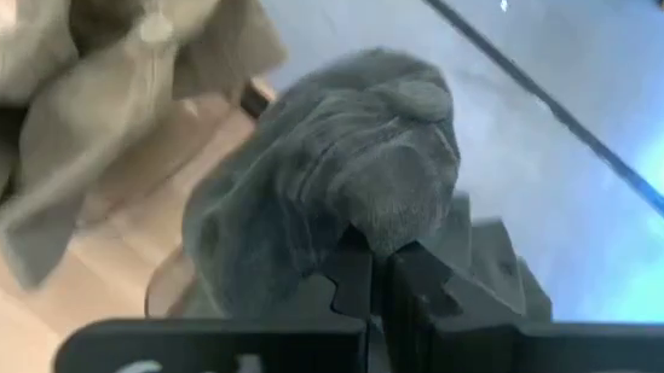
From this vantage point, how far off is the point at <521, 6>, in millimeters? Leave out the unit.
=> 1827
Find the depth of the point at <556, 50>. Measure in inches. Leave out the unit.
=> 71.5
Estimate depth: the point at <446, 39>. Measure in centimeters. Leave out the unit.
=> 167.4
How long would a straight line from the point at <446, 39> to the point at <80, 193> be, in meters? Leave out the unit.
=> 1.727
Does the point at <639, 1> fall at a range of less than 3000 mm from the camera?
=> yes
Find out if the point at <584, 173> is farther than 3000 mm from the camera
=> no
